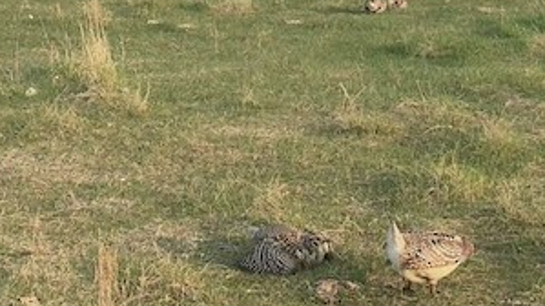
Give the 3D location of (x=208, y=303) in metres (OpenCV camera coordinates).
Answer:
(-0.28, 0.65, 4.20)

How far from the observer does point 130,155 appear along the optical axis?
6325mm

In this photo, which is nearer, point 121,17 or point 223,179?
point 223,179

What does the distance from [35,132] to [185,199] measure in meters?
1.76

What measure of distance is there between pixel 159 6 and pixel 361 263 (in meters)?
8.65

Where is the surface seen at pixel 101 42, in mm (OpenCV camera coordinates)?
(-1495, -962, 8438)

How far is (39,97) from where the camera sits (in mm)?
7763

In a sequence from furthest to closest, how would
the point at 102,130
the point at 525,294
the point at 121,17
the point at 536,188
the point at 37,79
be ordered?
the point at 121,17 → the point at 37,79 → the point at 102,130 → the point at 536,188 → the point at 525,294

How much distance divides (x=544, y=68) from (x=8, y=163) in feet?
16.2

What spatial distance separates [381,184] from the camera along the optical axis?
5.74 m

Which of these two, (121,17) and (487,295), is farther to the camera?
(121,17)

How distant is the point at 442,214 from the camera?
5268mm

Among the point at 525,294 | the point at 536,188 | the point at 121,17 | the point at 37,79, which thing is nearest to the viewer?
the point at 525,294

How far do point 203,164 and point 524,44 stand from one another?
4945 millimetres

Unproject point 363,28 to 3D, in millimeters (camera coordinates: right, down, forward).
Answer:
(1046, -1433, 11085)

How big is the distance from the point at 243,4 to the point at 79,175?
6.52 metres

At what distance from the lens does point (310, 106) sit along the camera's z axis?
759 cm

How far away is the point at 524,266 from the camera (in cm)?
460

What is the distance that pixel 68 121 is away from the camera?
270 inches

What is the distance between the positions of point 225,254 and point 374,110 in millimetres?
2926

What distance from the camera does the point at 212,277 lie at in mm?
4480

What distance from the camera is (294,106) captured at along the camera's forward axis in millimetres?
7595

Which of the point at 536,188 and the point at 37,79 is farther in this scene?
the point at 37,79
